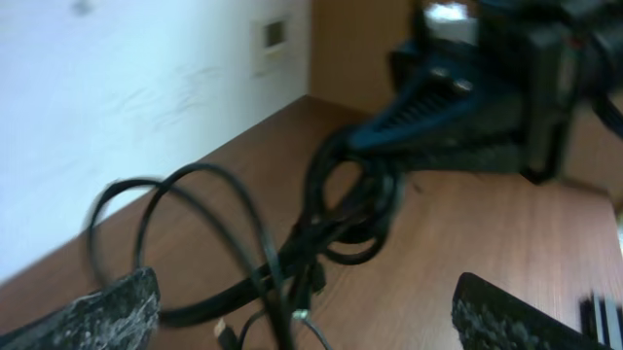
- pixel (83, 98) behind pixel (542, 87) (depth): 33.6 centimeters
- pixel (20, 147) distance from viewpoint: 42.6 centimeters
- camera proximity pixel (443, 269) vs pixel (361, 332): pixel (361, 332)
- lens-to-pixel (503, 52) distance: 14.6 centimeters
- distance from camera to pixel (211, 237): 54.5 centimeters
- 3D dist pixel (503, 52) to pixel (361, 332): 39.1 centimeters
